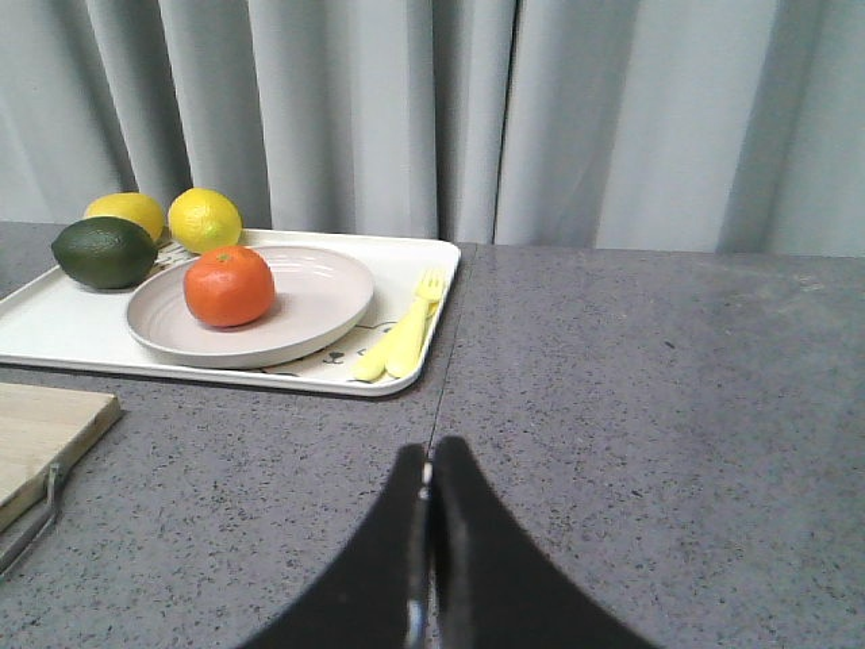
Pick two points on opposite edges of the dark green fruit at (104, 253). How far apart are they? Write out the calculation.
Real size ≈ 6.4 cm
Edge pixels: (104, 217), (104, 288)
Size in the image = 288 - 217 = 71 px
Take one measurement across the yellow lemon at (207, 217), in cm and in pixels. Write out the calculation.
Real size ≈ 6.6 cm
Edge pixels: (169, 228), (237, 209)
Size in the image = √((237 - 169)² + (228 - 209)²) = 71 px
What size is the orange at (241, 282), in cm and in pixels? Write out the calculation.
Real size ≈ 6.8 cm
Edge pixels: (186, 297), (272, 275)
Size in the image = √((272 - 186)² + (297 - 275)²) = 89 px
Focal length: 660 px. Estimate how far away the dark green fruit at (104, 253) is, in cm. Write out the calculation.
Distance = focal length · real size / size in the image = 660 · 6.4 / 71 = 59.5 cm
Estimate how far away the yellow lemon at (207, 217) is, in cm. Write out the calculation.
Distance = focal length · real size / size in the image = 660 · 6.6 / 71 = 61.4 cm
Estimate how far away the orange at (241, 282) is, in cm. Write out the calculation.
Distance = focal length · real size / size in the image = 660 · 6.8 / 89 = 50.4 cm
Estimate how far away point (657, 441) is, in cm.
41.7
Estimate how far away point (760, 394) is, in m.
0.46
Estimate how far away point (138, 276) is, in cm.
61.1
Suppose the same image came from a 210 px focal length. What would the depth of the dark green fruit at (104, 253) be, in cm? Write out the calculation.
Distance = focal length · real size / size in the image = 210 · 6.4 / 71 = 18.9 cm
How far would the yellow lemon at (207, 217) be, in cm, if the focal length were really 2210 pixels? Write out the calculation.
Distance = focal length · real size / size in the image = 2210 · 6.6 / 71 = 205.4 cm
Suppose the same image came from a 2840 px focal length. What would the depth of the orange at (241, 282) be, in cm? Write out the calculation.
Distance = focal length · real size / size in the image = 2840 · 6.8 / 89 = 217.0 cm
